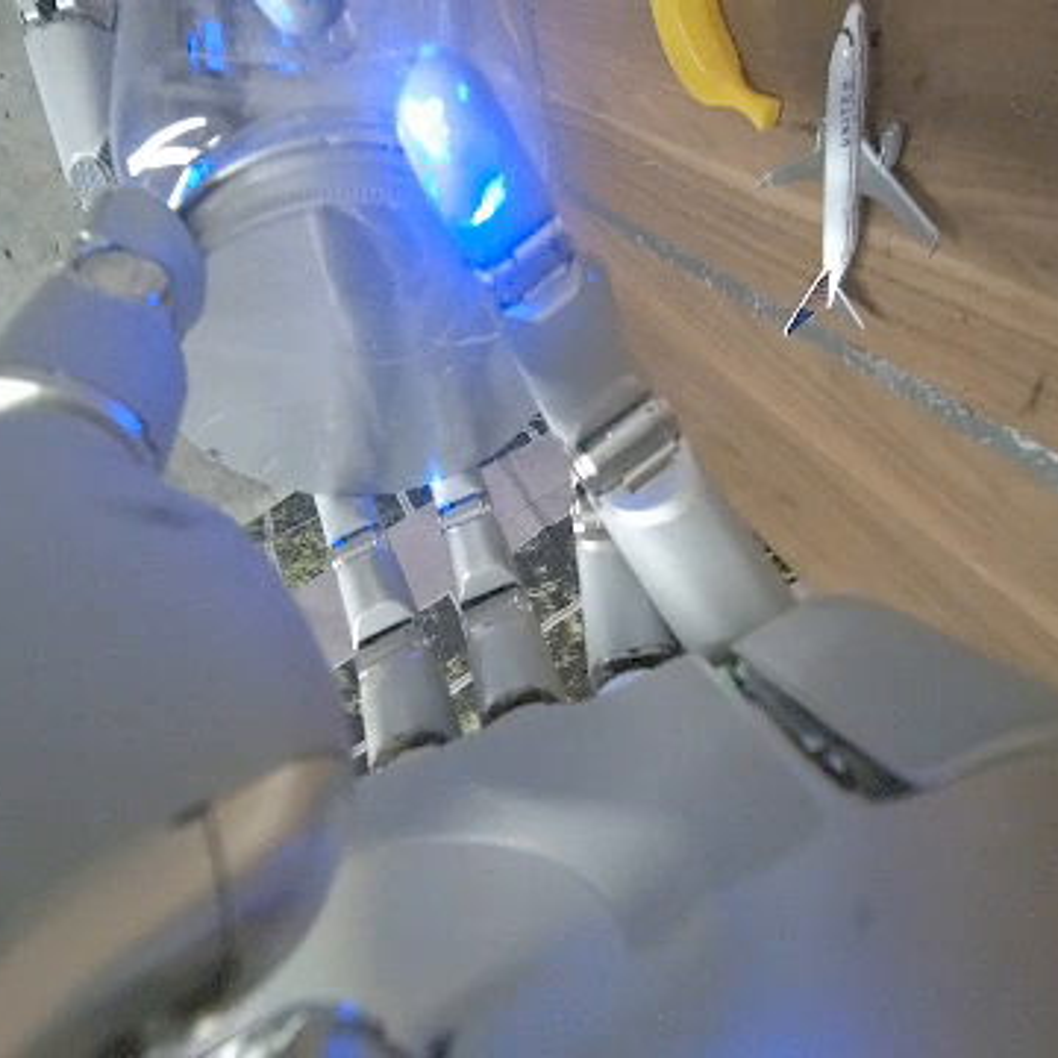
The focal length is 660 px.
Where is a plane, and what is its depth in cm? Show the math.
Location: (853, 163)
Edge pixels: (761, 179), (897, 157)
Apparent size = sqrt((897 - 761)**2 + (179 - 157)**2) = 138 px
Physical size ~ 7.0 cm
Depth = focal length * physical size / apparent size = 660 * 7.0 / 138 = 33.5 cm
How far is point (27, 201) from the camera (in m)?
0.735
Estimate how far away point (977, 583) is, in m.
0.373
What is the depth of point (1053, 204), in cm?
25.1
